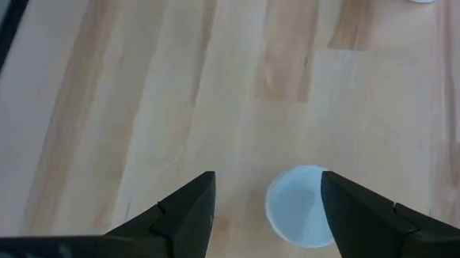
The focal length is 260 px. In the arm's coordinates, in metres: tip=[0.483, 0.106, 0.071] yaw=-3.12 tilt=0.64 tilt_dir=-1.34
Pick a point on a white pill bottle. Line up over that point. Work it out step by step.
White pill bottle: pixel (298, 207)
Going straight down, the gripper lands at: (274, 185)
Error right in the picture ≈ 0.010 m
Error up in the picture ≈ -0.010 m
Picture right, in the arm's axes = (cos(yaw), sin(yaw)) = (cos(-3.12), sin(-3.12)) = (-1.000, -0.022)
Picture up, in the arm's axes = (-sin(yaw), cos(yaw)) = (0.022, -1.000)
Move = error right · picture right + error up · picture up = 0.010 · (-1.000, -0.022) + (-0.010) · (0.022, -1.000) = (-0.010, 0.010) m
Goal = tip + move = (0.483, 0.106) + (-0.010, 0.010) = (0.473, 0.116) m
Length of the move = √((-0.010)² + 0.010²) = 0.014 m
Lined up already (within 0.02 m)? 0.014 < 0.02, so yes
